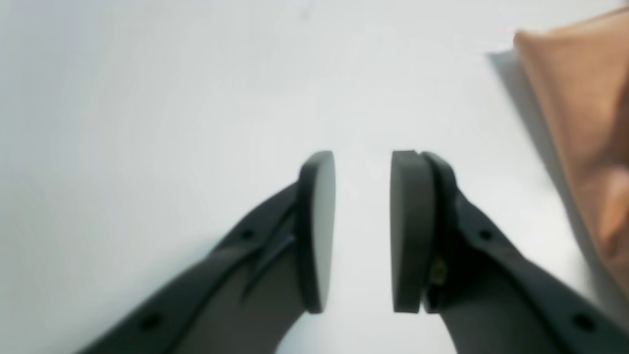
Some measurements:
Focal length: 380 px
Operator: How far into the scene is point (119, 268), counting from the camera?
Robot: 173 mm
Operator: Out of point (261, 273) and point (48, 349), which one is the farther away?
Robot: point (48, 349)
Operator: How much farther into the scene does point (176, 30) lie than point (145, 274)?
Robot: 50 mm
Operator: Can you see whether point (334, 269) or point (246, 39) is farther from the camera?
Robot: point (246, 39)
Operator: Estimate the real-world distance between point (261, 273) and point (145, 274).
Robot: 111 mm
